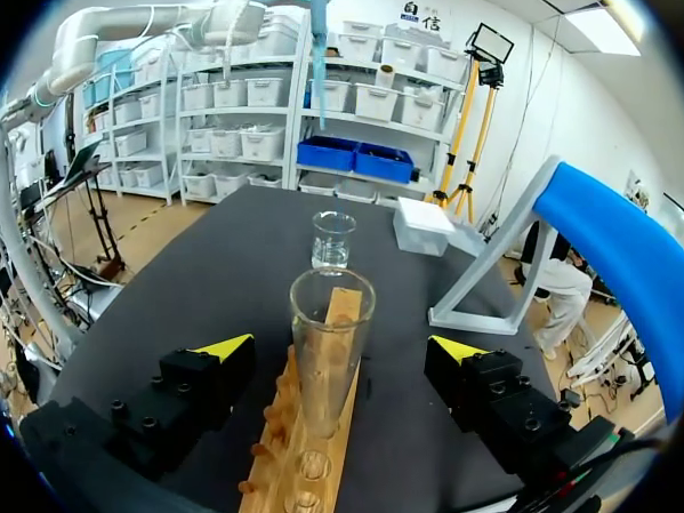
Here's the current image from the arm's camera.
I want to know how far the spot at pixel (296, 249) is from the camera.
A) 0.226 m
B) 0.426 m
B
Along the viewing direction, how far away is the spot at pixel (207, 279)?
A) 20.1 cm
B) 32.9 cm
B
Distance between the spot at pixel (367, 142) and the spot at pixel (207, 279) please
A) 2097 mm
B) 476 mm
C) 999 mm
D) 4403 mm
A
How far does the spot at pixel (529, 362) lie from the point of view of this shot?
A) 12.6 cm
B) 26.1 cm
B
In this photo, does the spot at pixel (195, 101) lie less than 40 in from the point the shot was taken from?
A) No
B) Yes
A
